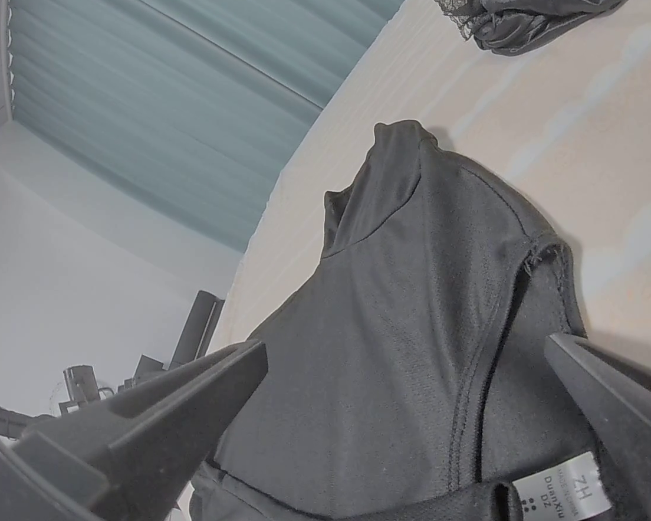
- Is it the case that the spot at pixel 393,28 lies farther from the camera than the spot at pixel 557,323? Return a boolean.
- true
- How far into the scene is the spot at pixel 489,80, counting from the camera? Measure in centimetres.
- 18.5 centimeters
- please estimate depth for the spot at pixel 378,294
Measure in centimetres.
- 21.2 centimeters
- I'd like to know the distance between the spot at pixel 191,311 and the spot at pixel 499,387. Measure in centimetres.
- 252.1 centimeters
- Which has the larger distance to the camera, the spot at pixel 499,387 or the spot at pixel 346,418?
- the spot at pixel 346,418
